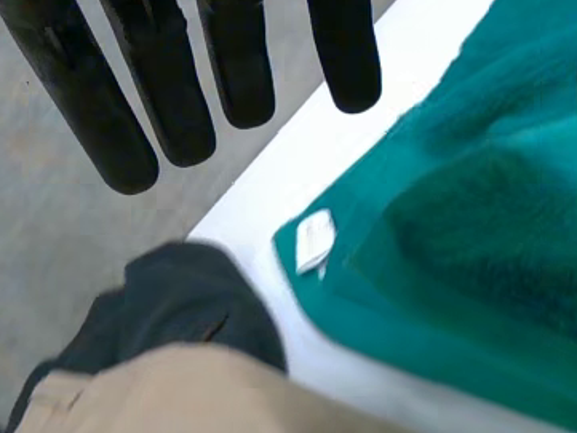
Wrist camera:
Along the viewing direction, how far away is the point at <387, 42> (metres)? 0.588
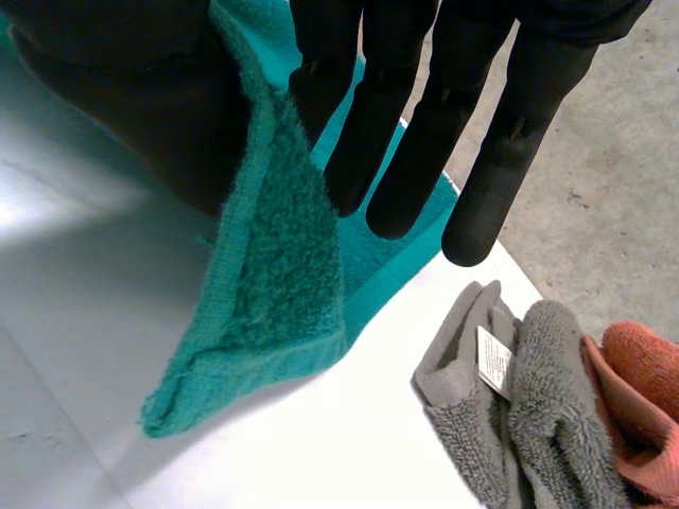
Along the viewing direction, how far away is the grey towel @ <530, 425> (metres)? 0.204
